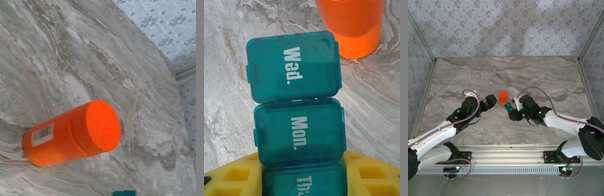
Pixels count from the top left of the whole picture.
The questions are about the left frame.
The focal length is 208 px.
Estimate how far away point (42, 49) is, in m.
0.315
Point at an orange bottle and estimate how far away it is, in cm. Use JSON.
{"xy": [71, 133], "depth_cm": 19.2}
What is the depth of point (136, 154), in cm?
43.3
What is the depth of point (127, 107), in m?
0.456
